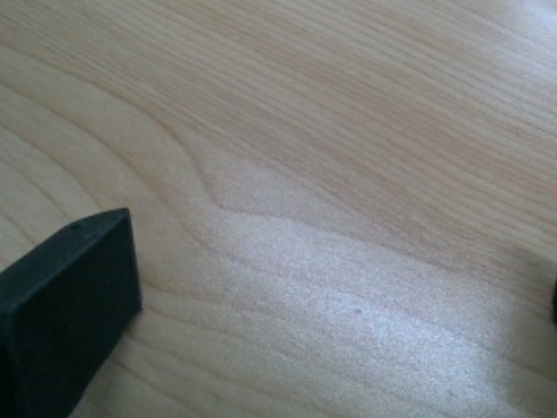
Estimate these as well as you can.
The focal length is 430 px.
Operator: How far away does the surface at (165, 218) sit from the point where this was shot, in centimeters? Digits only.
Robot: 10.8
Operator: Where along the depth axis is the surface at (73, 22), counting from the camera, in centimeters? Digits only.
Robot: 14.0
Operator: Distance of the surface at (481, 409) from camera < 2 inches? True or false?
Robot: false
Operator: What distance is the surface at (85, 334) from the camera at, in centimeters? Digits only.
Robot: 7.1
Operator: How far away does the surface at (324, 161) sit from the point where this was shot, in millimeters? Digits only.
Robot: 112
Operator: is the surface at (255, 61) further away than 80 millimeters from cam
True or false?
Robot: true
